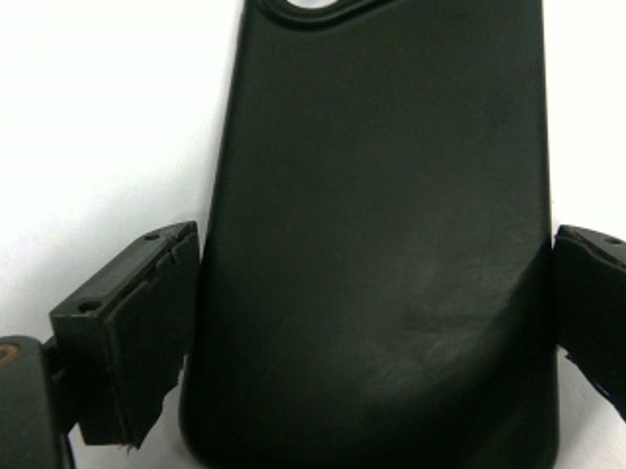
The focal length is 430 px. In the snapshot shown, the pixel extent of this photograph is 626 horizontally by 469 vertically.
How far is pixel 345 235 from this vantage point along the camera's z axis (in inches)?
3.30

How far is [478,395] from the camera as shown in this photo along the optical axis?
0.249 feet

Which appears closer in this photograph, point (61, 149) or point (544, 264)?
point (544, 264)

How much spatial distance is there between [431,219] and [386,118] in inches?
0.97

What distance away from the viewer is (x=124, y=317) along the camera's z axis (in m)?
0.061

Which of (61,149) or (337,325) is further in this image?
(61,149)

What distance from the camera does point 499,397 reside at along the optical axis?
76mm

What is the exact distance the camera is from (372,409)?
0.076 m

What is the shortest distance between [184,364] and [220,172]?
0.041 m

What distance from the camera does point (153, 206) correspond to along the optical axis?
0.345 feet

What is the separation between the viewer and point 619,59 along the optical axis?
0.356 feet

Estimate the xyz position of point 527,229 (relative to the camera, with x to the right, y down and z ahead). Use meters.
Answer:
(0.042, -0.001, 0.082)

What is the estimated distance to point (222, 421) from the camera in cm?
7.9

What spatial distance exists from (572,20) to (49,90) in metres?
0.142

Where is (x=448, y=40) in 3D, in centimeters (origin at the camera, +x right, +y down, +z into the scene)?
(3.3, -4.7, 10.2)

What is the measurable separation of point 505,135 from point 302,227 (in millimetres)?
52
